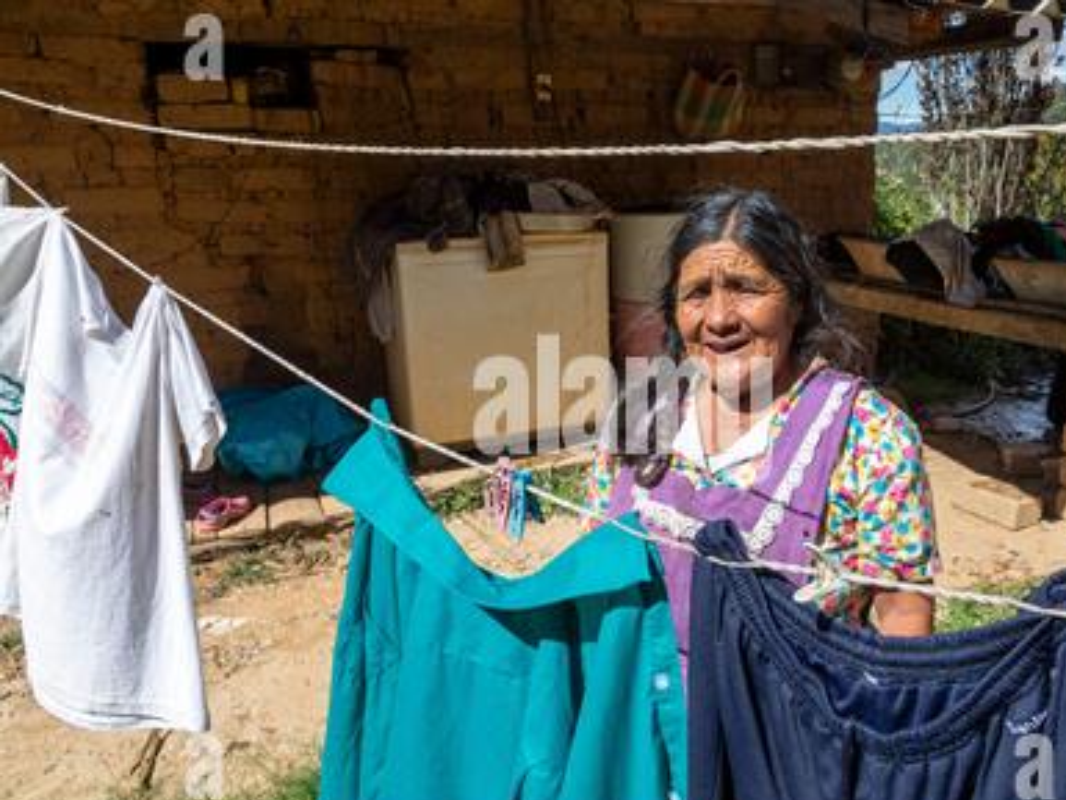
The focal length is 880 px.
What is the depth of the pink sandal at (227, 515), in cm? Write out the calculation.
Endpoints: (192, 527), (252, 499)
Actual span ≈ 33.4 cm
Span in the image = √((252 − 192)² + (527 − 499)²) = 66 px
Distance = focal length × actual span ÷ span in the image = 880 × 33.4 ÷ 66 = 445.3 cm
